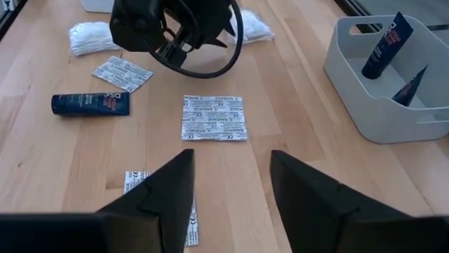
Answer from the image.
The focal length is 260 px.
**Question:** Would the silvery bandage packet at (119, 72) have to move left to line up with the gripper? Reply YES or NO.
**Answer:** NO

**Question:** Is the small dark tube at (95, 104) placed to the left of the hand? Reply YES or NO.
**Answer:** YES

